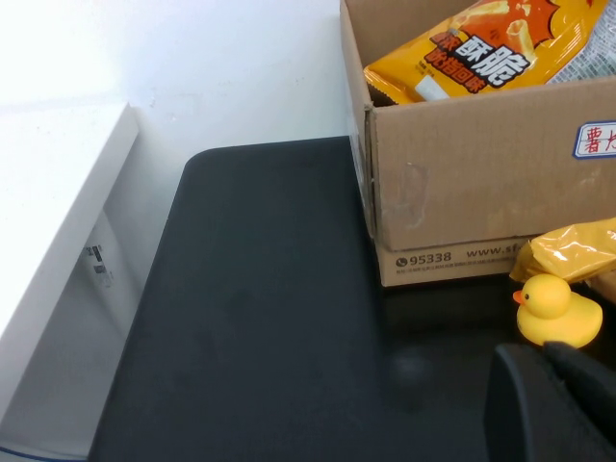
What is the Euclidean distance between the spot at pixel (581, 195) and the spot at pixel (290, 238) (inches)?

9.0 in

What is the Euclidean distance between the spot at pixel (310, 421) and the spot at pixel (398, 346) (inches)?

3.2 in

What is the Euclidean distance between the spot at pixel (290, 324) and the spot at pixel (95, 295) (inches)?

15.3 in

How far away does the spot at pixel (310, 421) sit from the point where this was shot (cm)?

Depth: 35.6 cm.

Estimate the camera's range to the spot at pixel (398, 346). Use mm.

I'd estimate 394 mm.

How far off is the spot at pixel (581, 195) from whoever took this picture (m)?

Estimated at 0.392 m.

